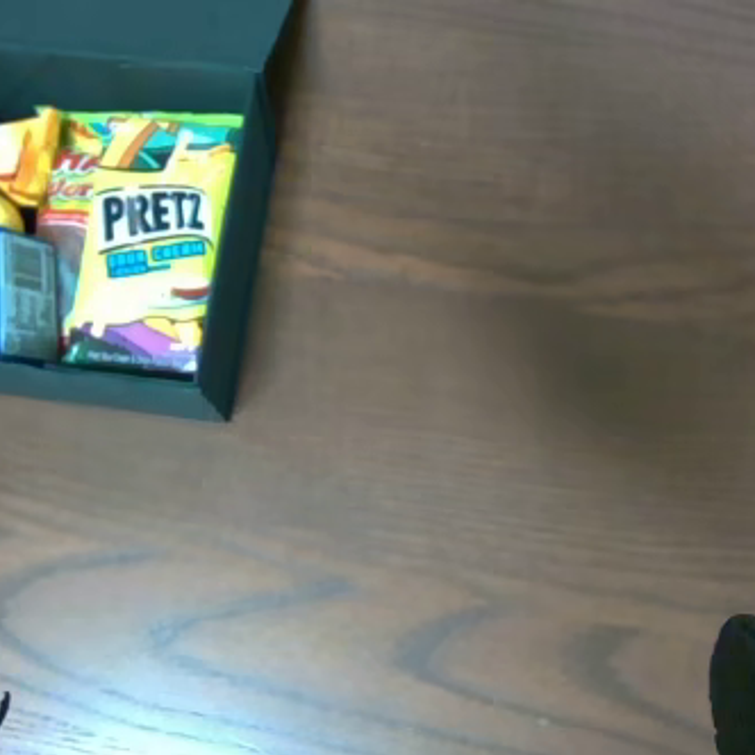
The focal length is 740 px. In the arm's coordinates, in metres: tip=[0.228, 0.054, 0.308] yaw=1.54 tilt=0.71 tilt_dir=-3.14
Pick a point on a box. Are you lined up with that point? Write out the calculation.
Box: pixel (78, 55)
Spot straight below the gripper: (359, 630)
Error right in the picture ≈ -0.153 m
Error up in the picture ≈ 0.300 m
Picture right, in the arm's axes = (cos(yaw), sin(yaw)) = (cos(1.54), sin(1.54)) = (0.031, 1.000)
Picture up, in the arm's axes = (-sin(yaw), cos(yaw)) = (-1.000, 0.031)
Move = error right * picture right + error up * picture up = -0.153 * (0.031, 1.000) + 0.300 * (-1.000, 0.031) = (-0.305, -0.144) m
New position = tip + move = (0.228, 0.054) + (-0.305, -0.144) = (-0.077, -0.090) m
Length of the move = sqrt((-0.305)^2 + (-0.144)^2) = 0.337 m
Lined up (within 0.02 m)? 0.337 >= 0.02, so no
